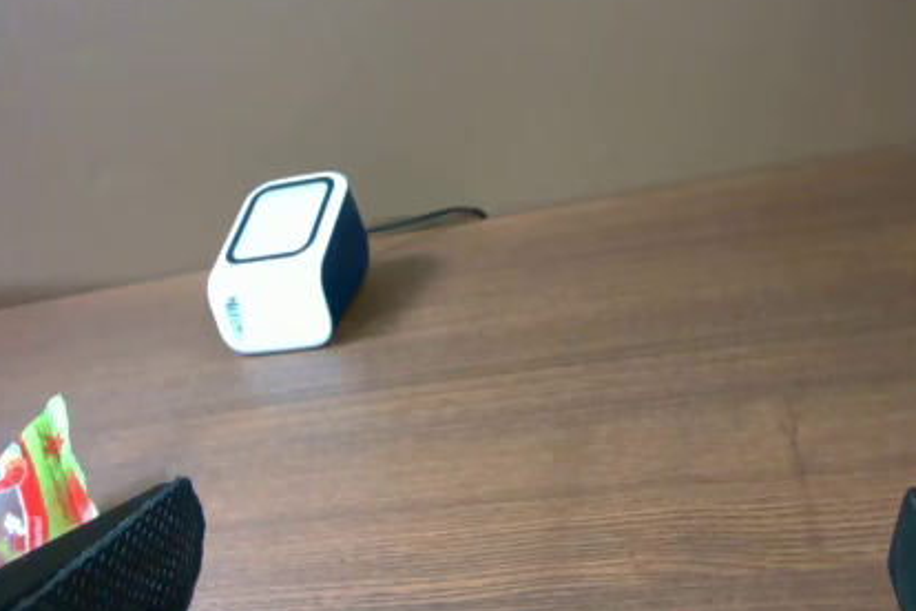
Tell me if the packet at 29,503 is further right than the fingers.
No.
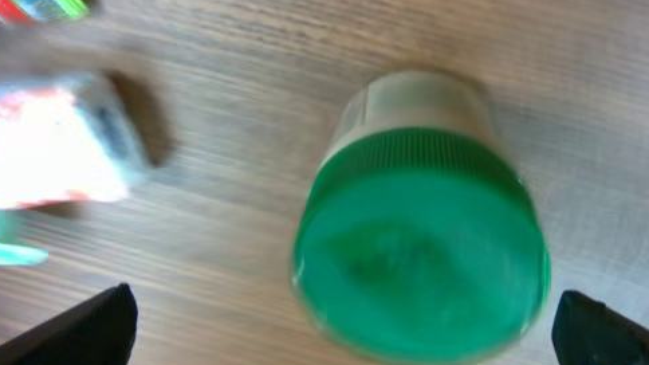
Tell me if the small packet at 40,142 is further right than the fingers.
No.
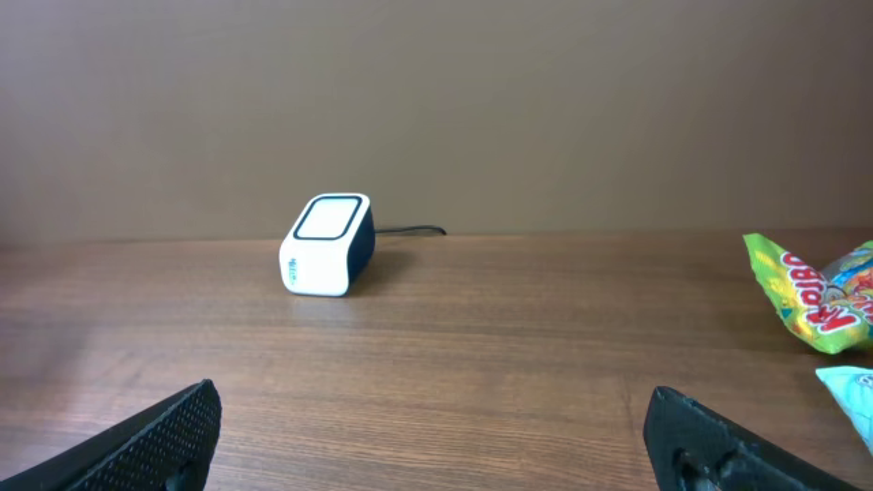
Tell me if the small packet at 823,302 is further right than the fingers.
Yes.
